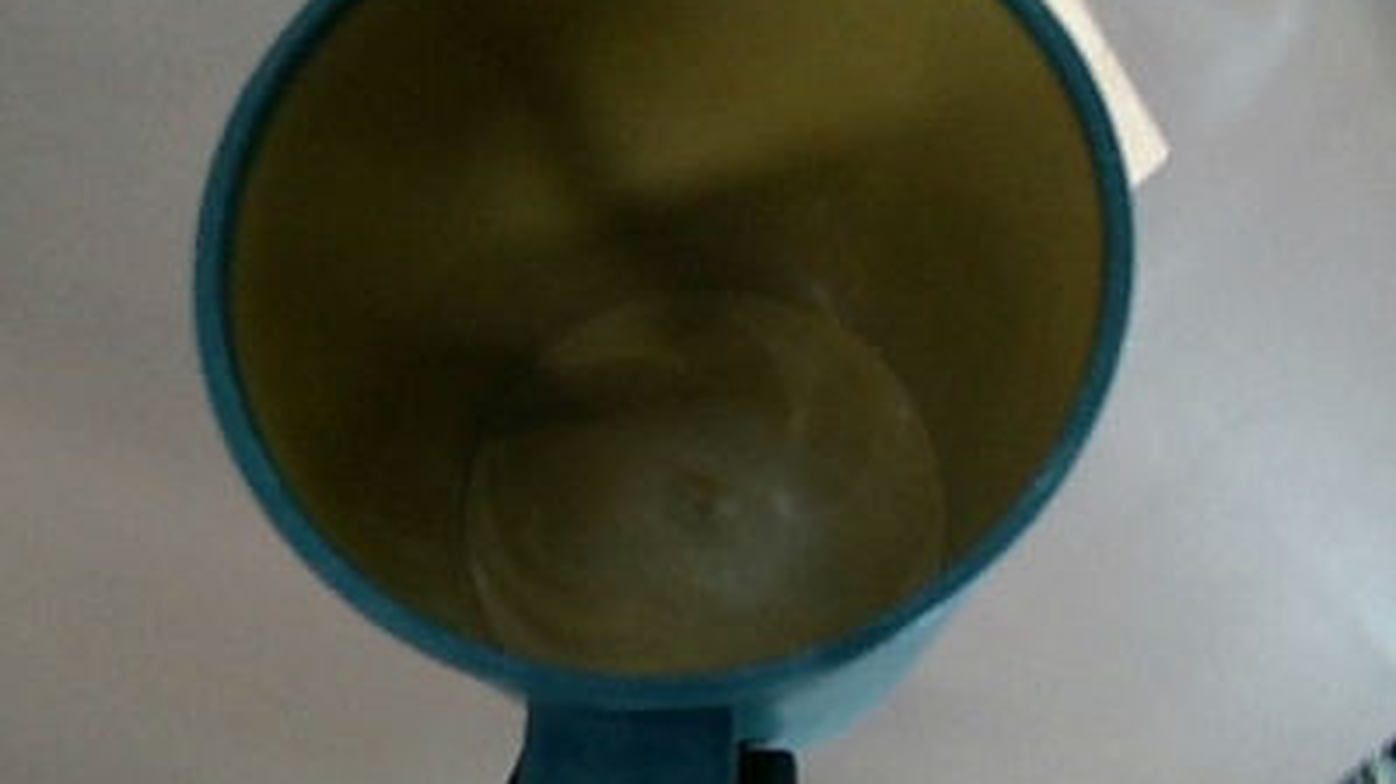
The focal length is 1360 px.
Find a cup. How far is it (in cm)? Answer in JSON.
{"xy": [670, 208], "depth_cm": 17.8}
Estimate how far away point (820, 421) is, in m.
0.192
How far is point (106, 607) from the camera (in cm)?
59.3
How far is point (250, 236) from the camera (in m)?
0.120
